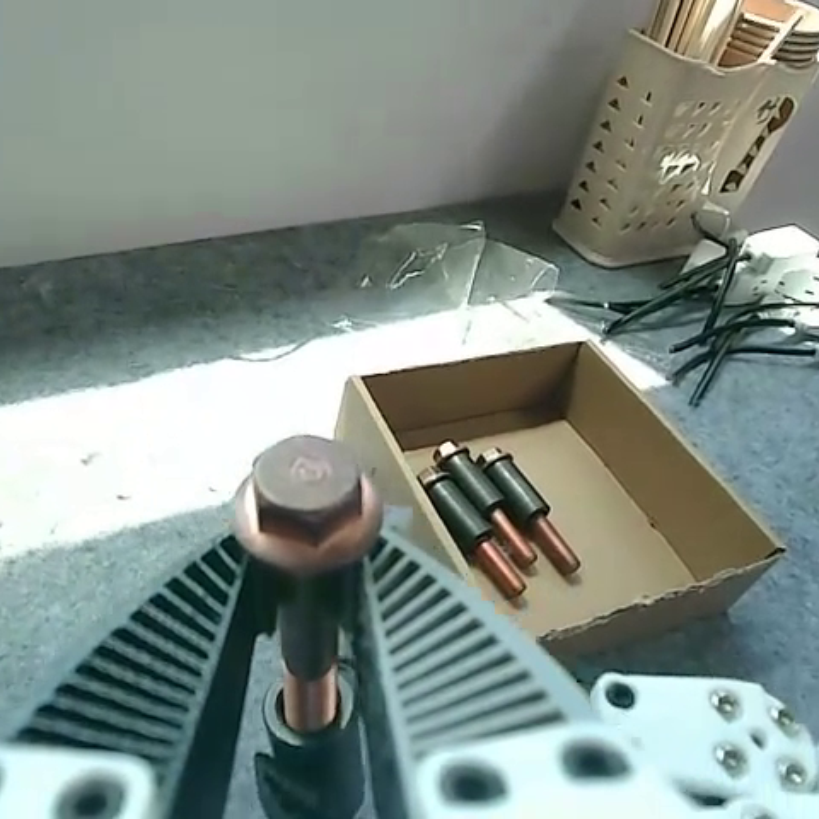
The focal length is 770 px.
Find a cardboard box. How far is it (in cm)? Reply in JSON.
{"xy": [669, 545], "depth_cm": 40.1}
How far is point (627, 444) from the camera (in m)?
0.418
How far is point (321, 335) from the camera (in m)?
0.491
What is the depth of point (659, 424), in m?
0.396
